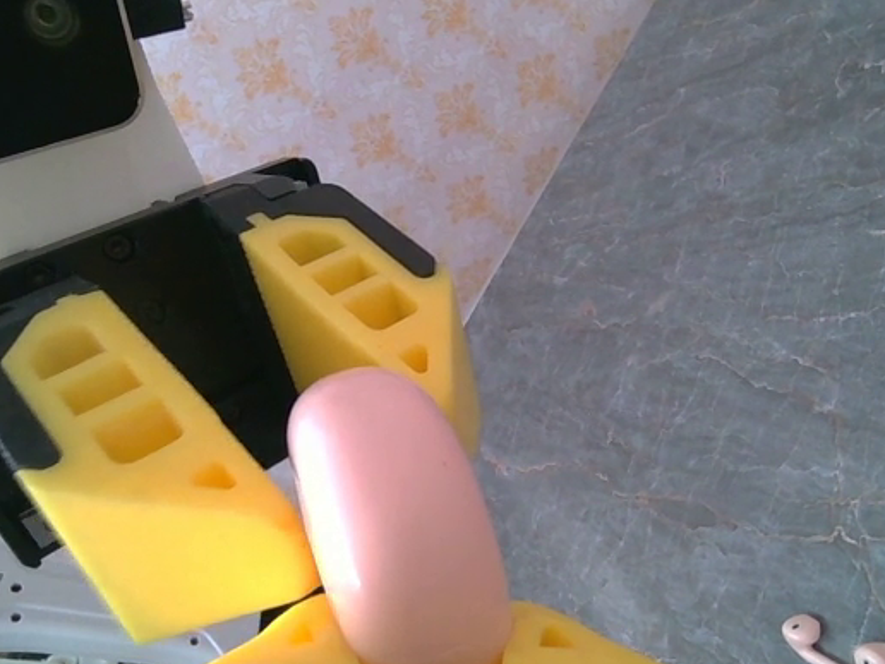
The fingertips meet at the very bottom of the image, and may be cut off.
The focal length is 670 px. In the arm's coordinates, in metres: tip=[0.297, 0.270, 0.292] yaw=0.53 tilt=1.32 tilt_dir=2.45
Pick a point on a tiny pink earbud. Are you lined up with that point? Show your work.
Tiny pink earbud: at (803, 627)
Spot straight below the gripper: (445, 641)
Offset right in the picture: about -0.072 m, after correcting for the viewing angle (in raw pixels, the point is right of the landing spot)
Offset up in the picture: about 0.083 m
Picture right, in the arm's axes = (cos(yaw), sin(yaw)) = (cos(0.53), sin(0.53)) = (0.863, 0.506)
Picture up, in the arm's axes = (-sin(yaw), cos(yaw)) = (-0.506, 0.863)
Move = offset right * picture right + offset up * picture up = -0.072 * (0.863, 0.506) + 0.083 * (-0.506, 0.863) = (-0.104, 0.035) m
New position = tip + move = (0.297, 0.270) + (-0.104, 0.035) = (0.193, 0.305) m
Distance to move = sqrt((-0.104)^2 + 0.035^2) = 0.110 m
Lined up (within 0.02 m)? 0.110 >= 0.02, so no
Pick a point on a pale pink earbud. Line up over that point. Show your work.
Pale pink earbud: at (875, 659)
Spot straight below the gripper: (445, 641)
Offset right in the picture: about -0.046 m, after correcting for the viewing angle (in raw pixels, the point is right of the landing spot)
Offset up in the picture: about 0.060 m, after correcting for the viewing angle (in raw pixels, the point is below the landing spot)
Picture right, in the arm's axes = (cos(yaw), sin(yaw)) = (cos(0.53), sin(0.53)) = (0.863, 0.506)
Picture up, in the arm's axes = (-sin(yaw), cos(yaw)) = (-0.506, 0.863)
Move = offset right * picture right + offset up * picture up = -0.046 * (0.863, 0.506) + 0.060 * (-0.506, 0.863) = (-0.070, 0.029) m
New position = tip + move = (0.297, 0.270) + (-0.070, 0.029) = (0.227, 0.299) m
Distance to move = sqrt((-0.070)^2 + 0.029^2) = 0.076 m
Lined up before moving (within 0.02 m)? 0.076 >= 0.02, so no
